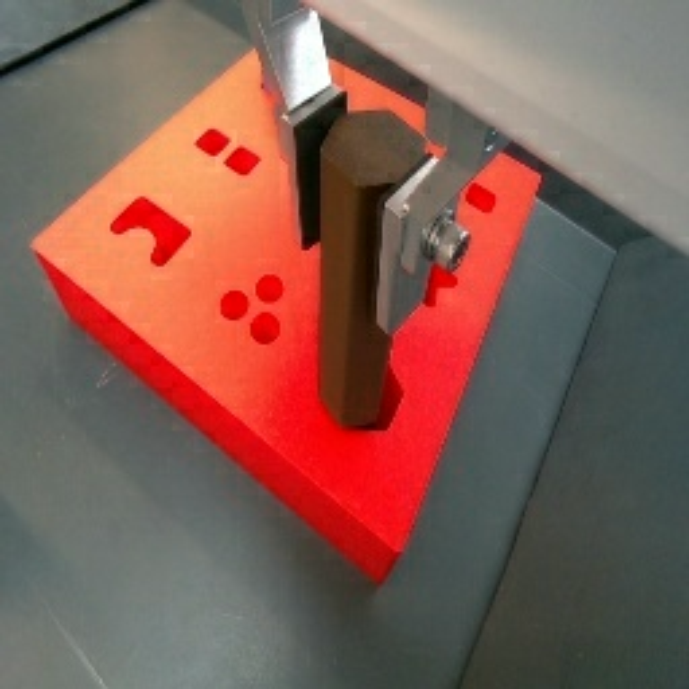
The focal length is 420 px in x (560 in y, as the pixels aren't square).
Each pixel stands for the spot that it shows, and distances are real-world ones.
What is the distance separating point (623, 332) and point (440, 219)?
0.23m

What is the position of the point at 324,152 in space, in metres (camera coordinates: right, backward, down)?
(-0.004, -0.124, -0.043)

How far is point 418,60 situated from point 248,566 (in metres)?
0.19

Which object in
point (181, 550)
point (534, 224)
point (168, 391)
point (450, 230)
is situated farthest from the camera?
point (534, 224)

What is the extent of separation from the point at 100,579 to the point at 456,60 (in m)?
0.23

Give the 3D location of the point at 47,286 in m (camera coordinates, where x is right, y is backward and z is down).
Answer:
(-0.192, -0.276, -0.029)

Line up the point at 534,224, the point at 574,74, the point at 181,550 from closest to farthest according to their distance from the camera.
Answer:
the point at 574,74
the point at 181,550
the point at 534,224

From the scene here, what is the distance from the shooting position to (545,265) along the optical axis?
0.33m

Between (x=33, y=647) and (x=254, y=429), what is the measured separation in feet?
0.41

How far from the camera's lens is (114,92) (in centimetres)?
37.1

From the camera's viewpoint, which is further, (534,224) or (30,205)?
(534,224)

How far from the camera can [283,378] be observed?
20.4cm

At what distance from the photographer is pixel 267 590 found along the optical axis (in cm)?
20.9

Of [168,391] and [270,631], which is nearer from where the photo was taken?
[270,631]

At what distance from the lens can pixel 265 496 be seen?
229 mm

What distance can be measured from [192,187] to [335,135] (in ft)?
0.52

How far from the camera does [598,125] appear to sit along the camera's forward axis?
0.205 ft

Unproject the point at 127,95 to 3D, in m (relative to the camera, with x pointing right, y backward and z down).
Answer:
(-0.187, -0.372, -0.167)

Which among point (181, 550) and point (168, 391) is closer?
point (181, 550)

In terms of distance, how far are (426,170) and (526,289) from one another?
0.22 m

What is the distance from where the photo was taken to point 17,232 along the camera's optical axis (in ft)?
0.96

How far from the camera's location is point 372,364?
0.17 metres

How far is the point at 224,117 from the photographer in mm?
289
